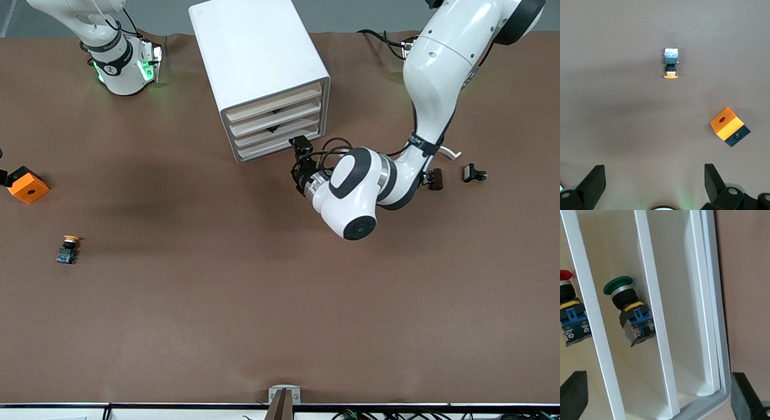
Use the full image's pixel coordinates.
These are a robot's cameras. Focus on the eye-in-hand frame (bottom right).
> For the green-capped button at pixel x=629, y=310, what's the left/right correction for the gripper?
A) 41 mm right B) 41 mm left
B) 41 mm left
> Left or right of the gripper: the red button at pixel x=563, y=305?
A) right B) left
B) left
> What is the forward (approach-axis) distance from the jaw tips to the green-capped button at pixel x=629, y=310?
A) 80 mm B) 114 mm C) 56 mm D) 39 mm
B) 114 mm
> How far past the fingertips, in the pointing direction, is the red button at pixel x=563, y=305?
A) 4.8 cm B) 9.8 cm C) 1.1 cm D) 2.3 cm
B) 9.8 cm
